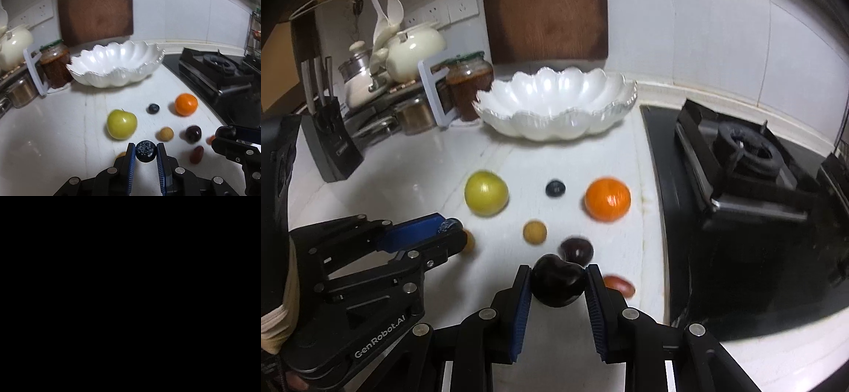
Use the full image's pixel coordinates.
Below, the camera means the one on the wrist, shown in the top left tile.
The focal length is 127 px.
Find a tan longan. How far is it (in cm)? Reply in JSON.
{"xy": [164, 133], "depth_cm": 18.9}
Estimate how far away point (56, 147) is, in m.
0.186
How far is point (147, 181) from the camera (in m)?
0.153
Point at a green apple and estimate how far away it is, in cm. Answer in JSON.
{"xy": [121, 124], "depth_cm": 17.5}
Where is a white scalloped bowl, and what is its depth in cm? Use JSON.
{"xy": [116, 64], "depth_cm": 40.4}
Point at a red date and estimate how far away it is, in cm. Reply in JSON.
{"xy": [196, 154], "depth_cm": 16.4}
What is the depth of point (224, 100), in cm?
26.3
